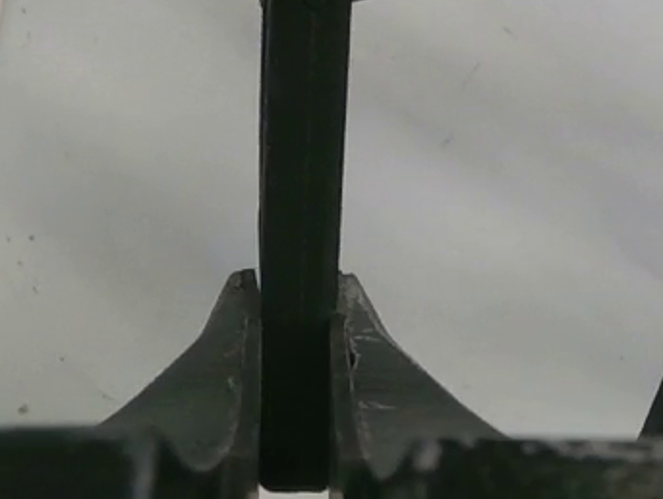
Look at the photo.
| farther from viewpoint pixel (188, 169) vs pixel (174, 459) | pixel (188, 169) |
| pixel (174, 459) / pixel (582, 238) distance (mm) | 418 |
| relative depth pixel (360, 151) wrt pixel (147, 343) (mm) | 66 |
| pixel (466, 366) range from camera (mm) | 388 |
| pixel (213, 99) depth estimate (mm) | 426 |
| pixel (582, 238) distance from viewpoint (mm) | 432 |
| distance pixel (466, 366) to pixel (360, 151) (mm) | 131 |
